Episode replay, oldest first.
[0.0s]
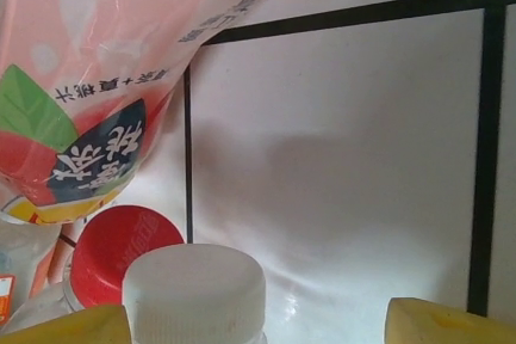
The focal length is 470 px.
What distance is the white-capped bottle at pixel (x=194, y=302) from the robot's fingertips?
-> 1.3 cm
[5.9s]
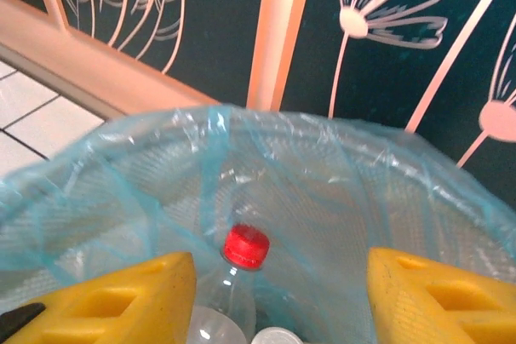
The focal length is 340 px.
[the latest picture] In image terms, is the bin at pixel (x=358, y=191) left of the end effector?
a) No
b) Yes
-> a
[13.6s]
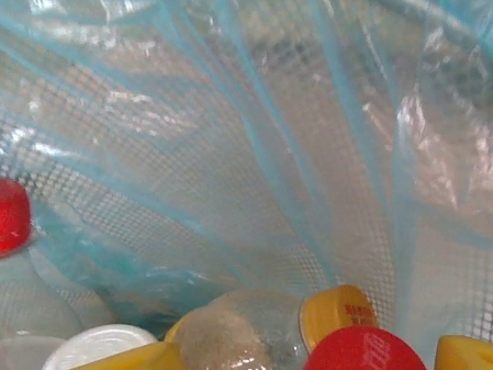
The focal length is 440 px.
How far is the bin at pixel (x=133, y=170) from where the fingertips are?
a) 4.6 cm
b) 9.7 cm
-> b
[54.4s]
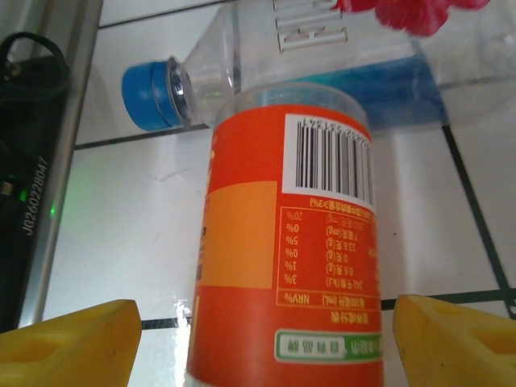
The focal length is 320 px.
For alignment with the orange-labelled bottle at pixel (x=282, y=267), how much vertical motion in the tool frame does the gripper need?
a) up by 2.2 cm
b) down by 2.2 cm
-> a
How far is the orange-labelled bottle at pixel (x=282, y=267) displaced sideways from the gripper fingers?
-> right by 0.4 cm
